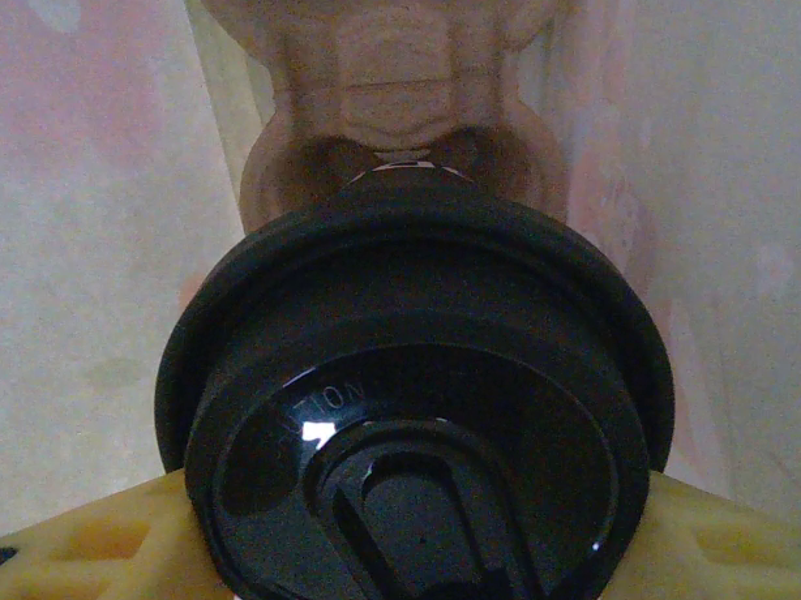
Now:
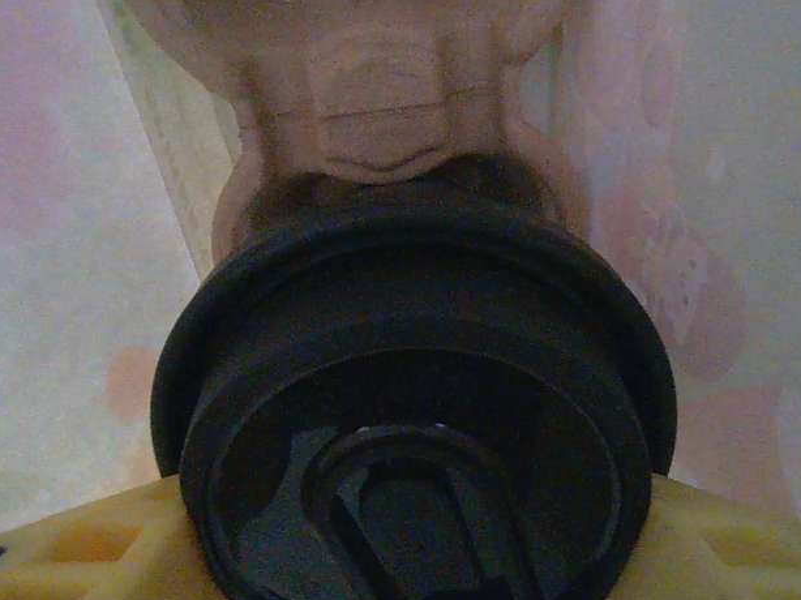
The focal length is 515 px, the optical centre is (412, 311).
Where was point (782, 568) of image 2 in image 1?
on the gripper
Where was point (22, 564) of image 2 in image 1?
on the gripper
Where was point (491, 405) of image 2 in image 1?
moved
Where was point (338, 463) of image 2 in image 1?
moved
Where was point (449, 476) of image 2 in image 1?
moved
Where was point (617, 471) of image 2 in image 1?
on the gripper
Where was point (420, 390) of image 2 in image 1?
moved
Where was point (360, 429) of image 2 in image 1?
moved
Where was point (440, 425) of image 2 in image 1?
moved
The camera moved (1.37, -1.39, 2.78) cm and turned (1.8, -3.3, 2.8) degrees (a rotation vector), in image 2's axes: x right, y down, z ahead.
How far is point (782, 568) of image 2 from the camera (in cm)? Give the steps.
Same point in image 1: it moves with the camera, so can't triangulate
Depth ≈ 6.4 cm
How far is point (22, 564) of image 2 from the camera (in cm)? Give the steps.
Same point in image 1: it moves with the camera, so can't triangulate
Depth ≈ 6.1 cm
